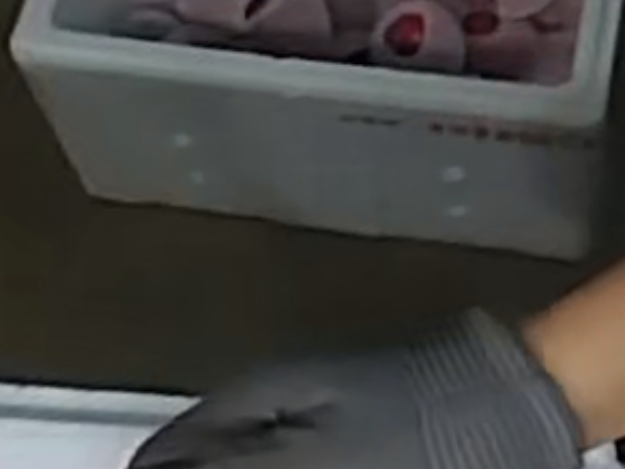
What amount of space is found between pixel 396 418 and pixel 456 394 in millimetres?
16

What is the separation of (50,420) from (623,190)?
1.108 metres

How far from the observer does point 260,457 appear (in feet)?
1.270

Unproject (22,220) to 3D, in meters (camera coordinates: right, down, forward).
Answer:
(-0.317, -0.017, 1.717)

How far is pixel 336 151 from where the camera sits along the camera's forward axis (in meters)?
1.328

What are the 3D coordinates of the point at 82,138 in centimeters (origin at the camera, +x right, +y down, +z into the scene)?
(-21.0, -8.9, 142.1)

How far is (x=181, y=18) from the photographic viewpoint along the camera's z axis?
143.3 centimetres

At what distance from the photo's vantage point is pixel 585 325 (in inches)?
15.72

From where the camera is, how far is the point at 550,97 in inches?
48.10

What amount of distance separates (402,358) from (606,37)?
0.911m

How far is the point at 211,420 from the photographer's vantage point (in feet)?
1.363

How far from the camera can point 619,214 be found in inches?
60.01

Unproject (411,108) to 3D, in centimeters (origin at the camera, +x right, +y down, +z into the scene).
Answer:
(8.2, -10.4, 124.6)

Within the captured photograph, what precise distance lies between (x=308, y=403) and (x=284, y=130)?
92.5 centimetres

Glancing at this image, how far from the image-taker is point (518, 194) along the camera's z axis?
53.40 inches

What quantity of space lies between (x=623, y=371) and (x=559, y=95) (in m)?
0.850

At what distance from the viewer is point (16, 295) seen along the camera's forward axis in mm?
1688
